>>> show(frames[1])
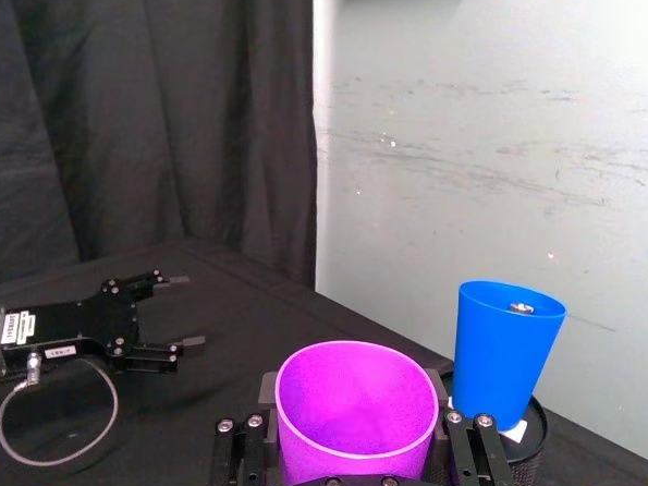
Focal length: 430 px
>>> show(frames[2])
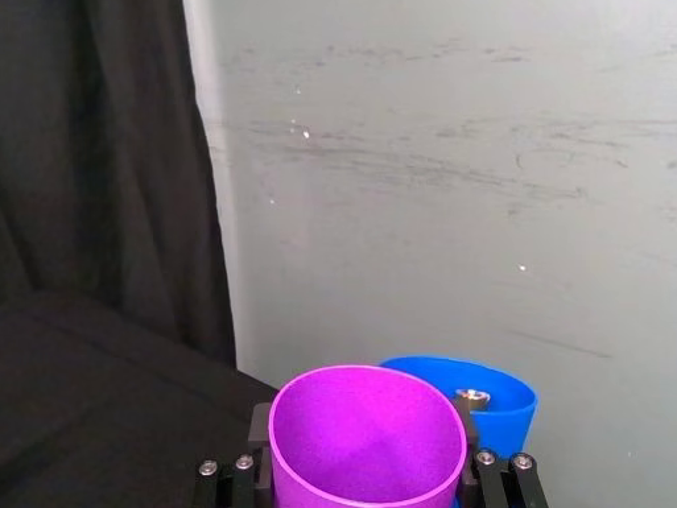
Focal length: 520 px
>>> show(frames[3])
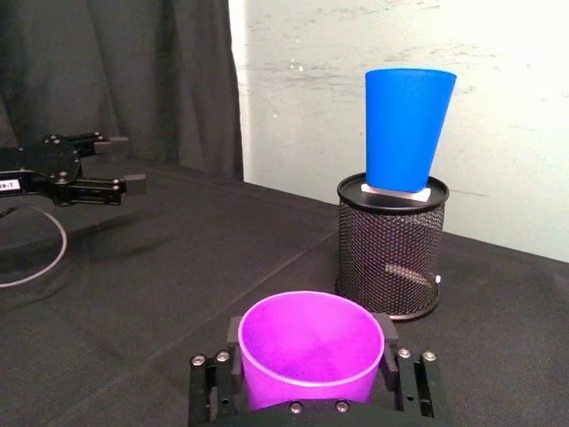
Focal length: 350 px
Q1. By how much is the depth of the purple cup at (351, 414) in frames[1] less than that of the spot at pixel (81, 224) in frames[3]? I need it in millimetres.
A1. 305

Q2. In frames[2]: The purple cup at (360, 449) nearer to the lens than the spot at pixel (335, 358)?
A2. yes

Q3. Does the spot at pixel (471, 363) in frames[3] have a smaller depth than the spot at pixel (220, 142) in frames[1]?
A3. yes

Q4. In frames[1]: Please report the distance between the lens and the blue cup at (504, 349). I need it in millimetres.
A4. 247

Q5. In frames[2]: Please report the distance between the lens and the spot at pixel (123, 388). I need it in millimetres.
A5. 518

